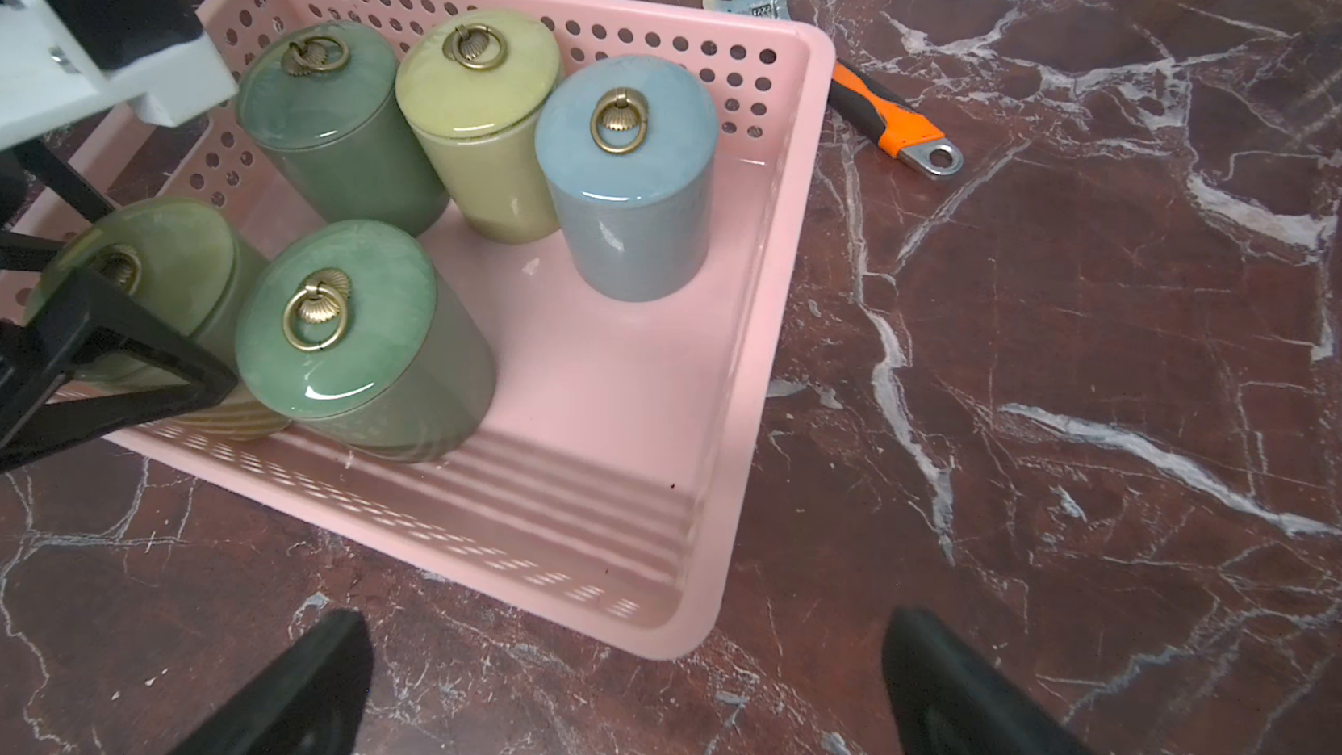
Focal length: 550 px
**What is the distance between the camera and the pink basket?**
191 millimetres.

**Along the viewing direction, how far away is the olive-green tea canister at (181, 251)?**
217 millimetres.

**Give me the range from the camera to the green canister at (335, 332).**
196 millimetres.

**how big is the green canister at (335, 332) lengthwise**
108 millimetres.

